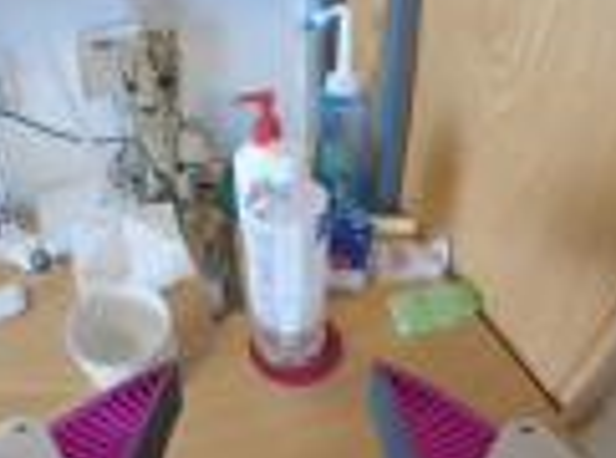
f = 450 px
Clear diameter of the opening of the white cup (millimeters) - 83 mm
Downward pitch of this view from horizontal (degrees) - 40°
